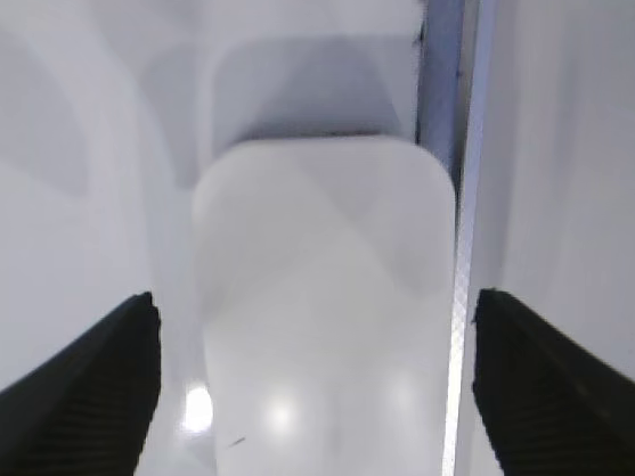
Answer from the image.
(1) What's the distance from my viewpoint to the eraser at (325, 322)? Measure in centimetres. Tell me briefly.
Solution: The estimated depth of the eraser at (325, 322) from the camera is 13.6 cm.
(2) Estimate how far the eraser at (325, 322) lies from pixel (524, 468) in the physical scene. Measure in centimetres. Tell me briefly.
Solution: Going straight from pixel (524, 468) to the eraser at (325, 322) covers 5.4 cm.
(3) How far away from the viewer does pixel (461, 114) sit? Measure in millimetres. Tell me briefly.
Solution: In this image, the depth of pixel (461, 114) is roughly 147 mm.
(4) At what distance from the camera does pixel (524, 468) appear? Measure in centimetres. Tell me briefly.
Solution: Pixel (524, 468) is at a depth of 9.9 cm.
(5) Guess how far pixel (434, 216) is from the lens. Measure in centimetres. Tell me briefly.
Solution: Pixel (434, 216) appears at a camera distance of 13.0 cm.
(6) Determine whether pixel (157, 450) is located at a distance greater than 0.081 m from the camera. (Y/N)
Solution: Y
